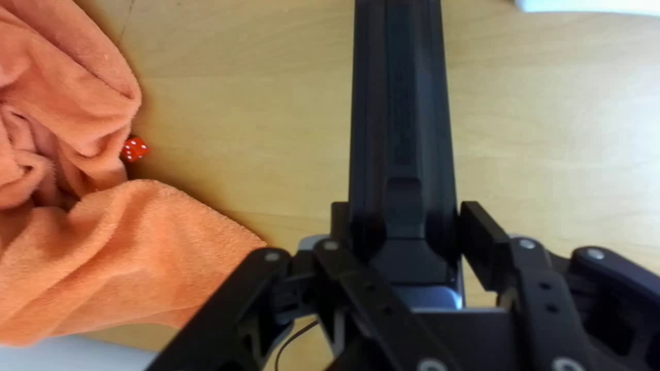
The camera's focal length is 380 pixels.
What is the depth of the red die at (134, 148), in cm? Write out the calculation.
Actual span ~ 2.4 cm
Opposite edges: (123, 158), (143, 141)
Apparent span = sqrt((143 - 123)**2 + (158 - 141)**2) = 26 px
Distance from the camera = focal length * actual span / apparent span = 380 * 2.4 / 26 = 35.1 cm
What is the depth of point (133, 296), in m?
0.344
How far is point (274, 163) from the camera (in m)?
0.322
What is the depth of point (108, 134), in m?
0.332
